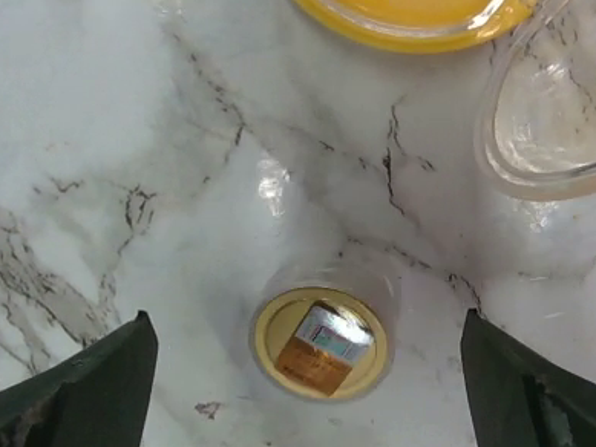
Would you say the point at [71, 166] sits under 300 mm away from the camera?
Yes
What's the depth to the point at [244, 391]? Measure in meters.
It's 0.186 m away.
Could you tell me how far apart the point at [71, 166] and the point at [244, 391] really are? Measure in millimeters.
About 83 mm.
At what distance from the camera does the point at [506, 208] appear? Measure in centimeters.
Approximately 15.4 cm.
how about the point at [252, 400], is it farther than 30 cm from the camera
No
